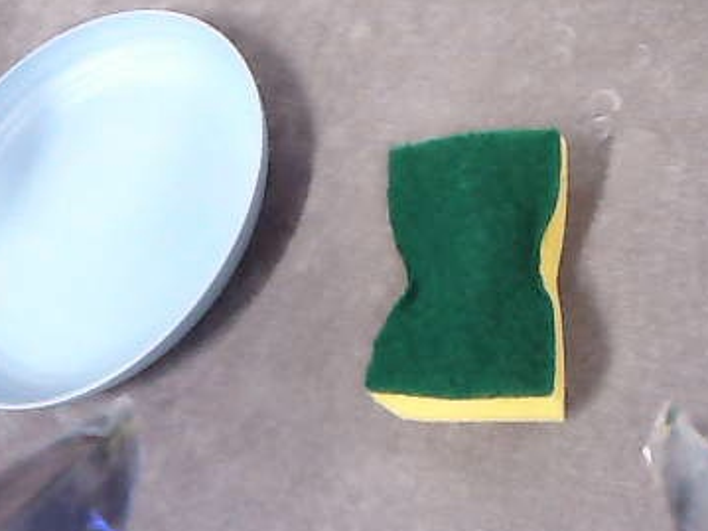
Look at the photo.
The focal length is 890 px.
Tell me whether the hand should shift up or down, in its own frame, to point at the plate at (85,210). down
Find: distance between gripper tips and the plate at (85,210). 0.34 metres
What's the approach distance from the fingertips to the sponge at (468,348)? 0.15 metres
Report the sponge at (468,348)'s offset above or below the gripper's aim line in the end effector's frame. down: 0.06 metres
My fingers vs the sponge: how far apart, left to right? right: 0.02 metres
